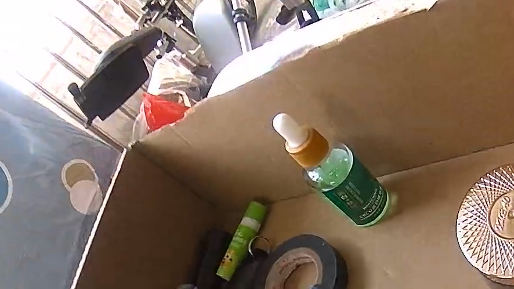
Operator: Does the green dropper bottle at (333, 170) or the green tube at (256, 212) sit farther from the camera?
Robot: the green tube
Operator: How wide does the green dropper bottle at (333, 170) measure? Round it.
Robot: 3 cm
